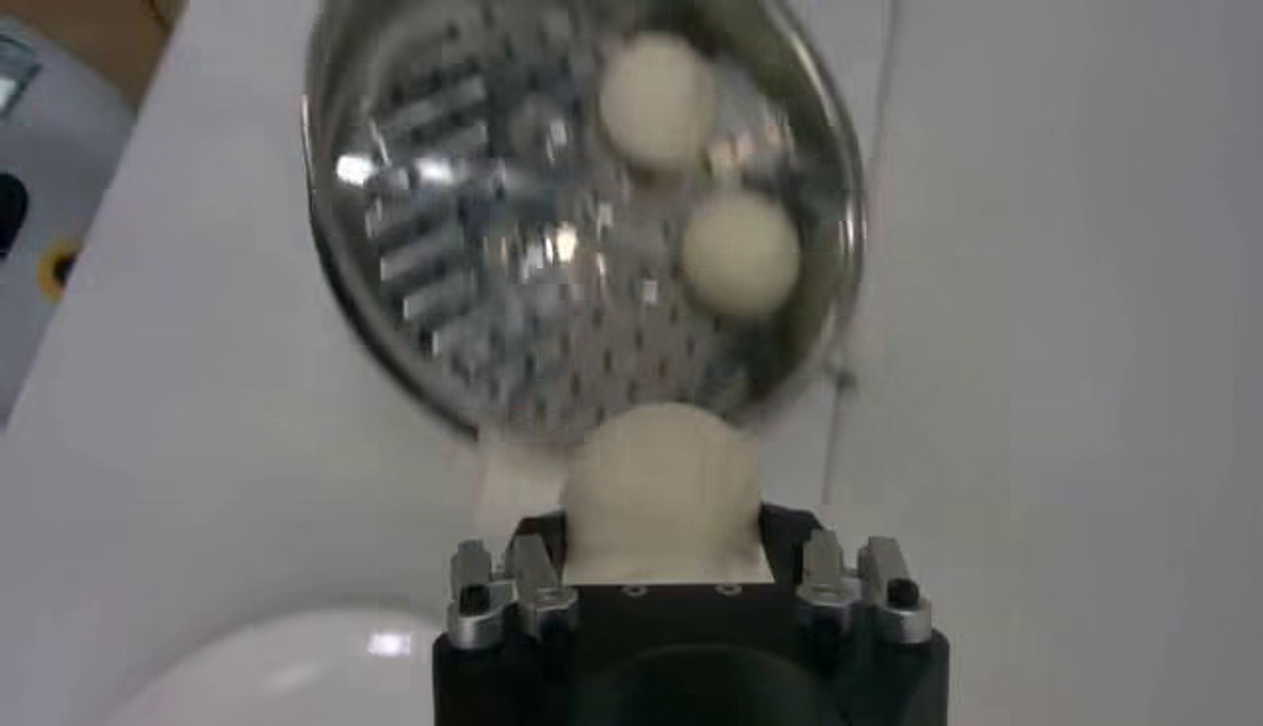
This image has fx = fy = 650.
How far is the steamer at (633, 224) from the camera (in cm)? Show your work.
Actual size ≈ 29.1 cm
Edges: (312, 224), (865, 224)
Size in pixels = 865 − 312 = 553 px
Depth = focal length × actual size / size in pixels = 650 × 29.1 / 553 = 34.2 cm
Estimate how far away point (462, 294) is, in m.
0.35
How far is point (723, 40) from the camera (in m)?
0.40
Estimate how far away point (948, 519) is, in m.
0.50
